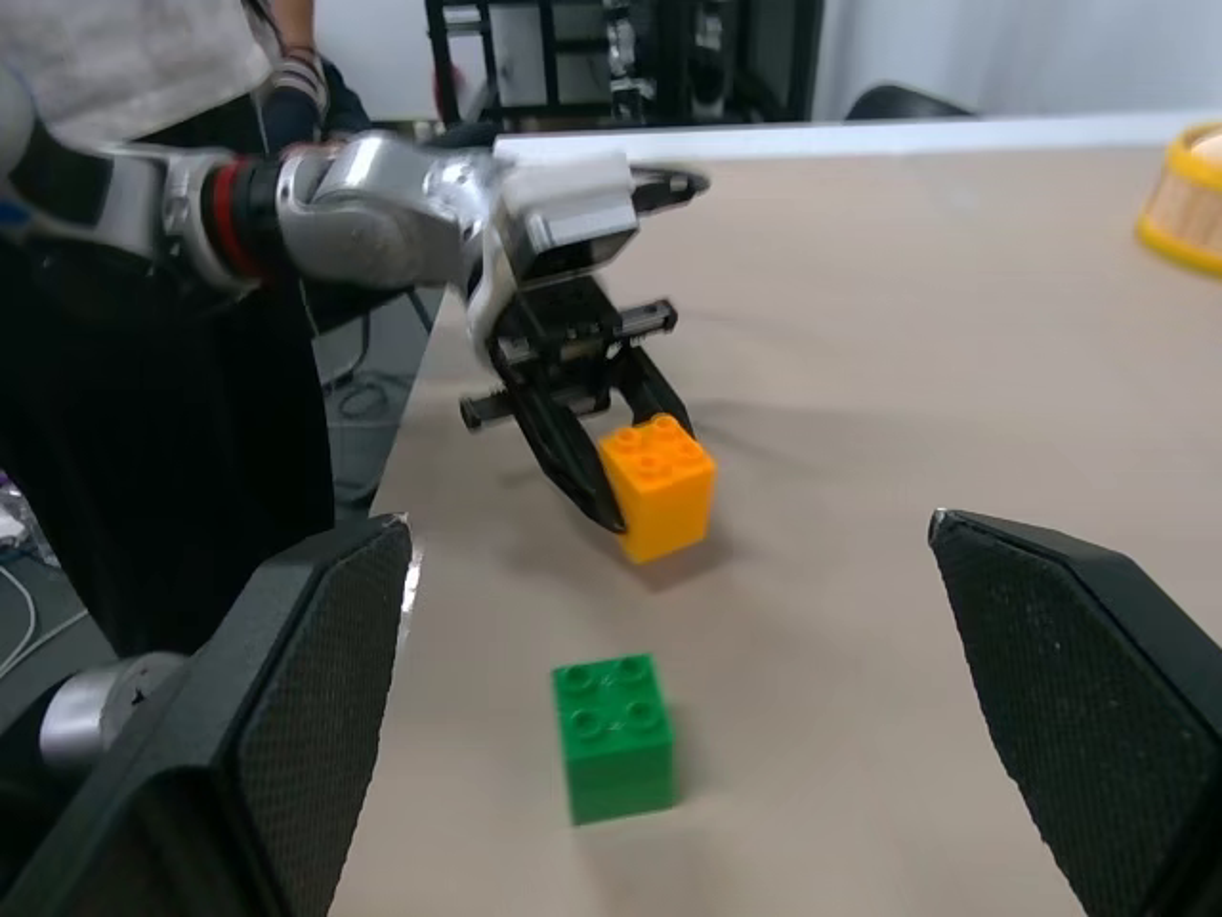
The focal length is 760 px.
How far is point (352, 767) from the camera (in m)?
0.08
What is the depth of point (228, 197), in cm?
35.0
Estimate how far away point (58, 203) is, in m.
0.32
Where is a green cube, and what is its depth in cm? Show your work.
Location: (617, 740)
Edge pixels: (606, 661), (627, 814)
Apparent size = √((627 - 606)² + (814 - 661)²) = 154 px
True size ≈ 4.4 cm
Distance = focal length × true size / apparent size = 760 × 4.4 / 154 = 21.7 cm
